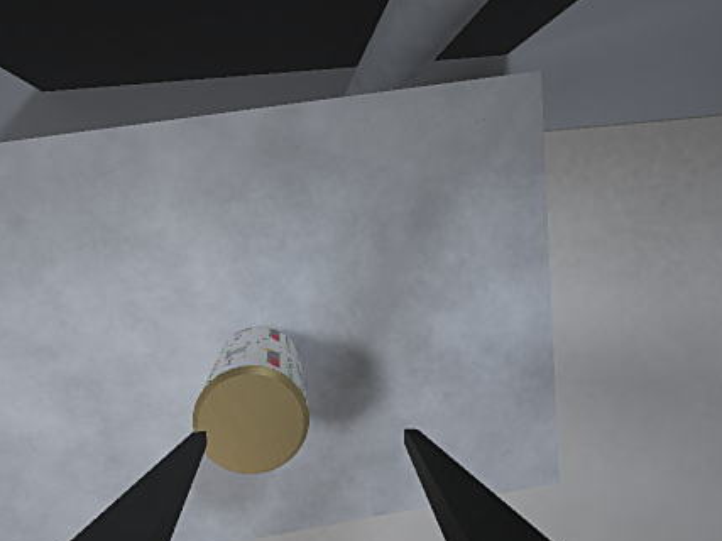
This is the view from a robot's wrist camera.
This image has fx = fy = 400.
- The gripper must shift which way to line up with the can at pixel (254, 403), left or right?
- Left.
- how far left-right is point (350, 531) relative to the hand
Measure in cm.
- 4.6 cm to the right.
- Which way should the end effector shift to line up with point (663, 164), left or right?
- Right.
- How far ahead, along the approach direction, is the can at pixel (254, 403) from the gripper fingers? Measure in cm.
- About 9.6 cm.
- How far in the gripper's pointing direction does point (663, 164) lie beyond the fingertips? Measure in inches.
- About 9.0 in.
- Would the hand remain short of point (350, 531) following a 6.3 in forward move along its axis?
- Yes.
